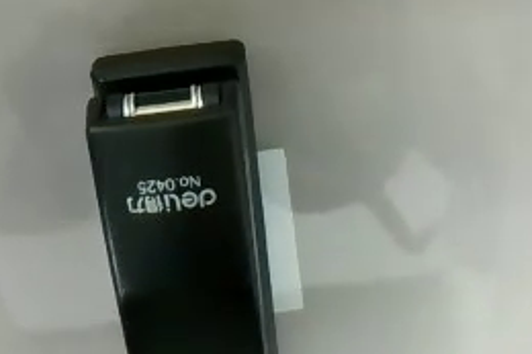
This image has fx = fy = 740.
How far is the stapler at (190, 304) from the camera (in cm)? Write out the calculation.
Physical span ≈ 2.9 cm
Edge pixels: (119, 313), (270, 295)
Span in pixels = sqrt((270 - 119)^2 + (313 - 295)^2) = 152 px
Distance from the camera = focal length * physical span / span in pixels = 740 * 2.9 / 152 = 14.1 cm
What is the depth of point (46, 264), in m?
0.19
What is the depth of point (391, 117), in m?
0.17
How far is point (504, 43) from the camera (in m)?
0.15
